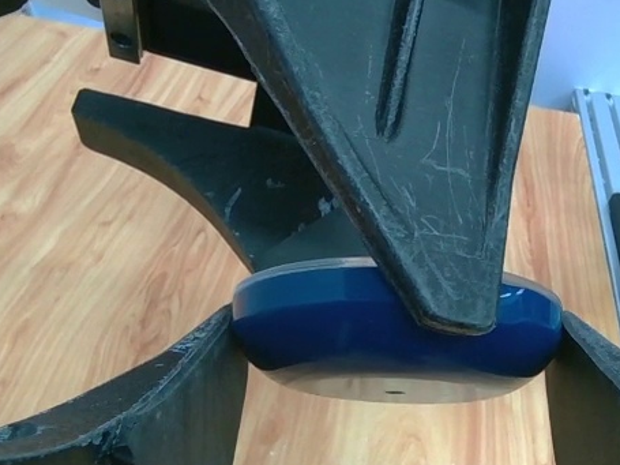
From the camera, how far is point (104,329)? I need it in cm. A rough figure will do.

About 45cm.

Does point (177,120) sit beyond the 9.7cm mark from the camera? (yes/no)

Yes.

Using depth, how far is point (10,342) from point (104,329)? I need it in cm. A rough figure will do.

About 6cm.

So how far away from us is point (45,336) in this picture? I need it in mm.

About 449mm.

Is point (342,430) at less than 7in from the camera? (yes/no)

No.

